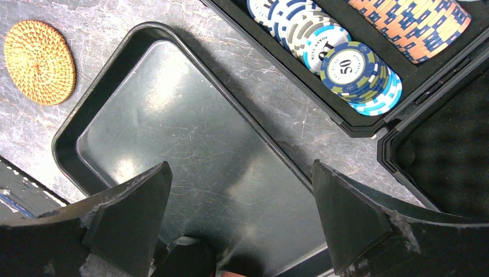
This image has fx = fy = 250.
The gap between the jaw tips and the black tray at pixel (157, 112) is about 18.3 centimeters.
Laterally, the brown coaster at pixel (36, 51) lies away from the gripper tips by 24.6 centimeters left.
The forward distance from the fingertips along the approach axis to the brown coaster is 18.7 centimeters.
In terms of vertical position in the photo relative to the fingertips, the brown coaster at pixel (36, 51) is further up.
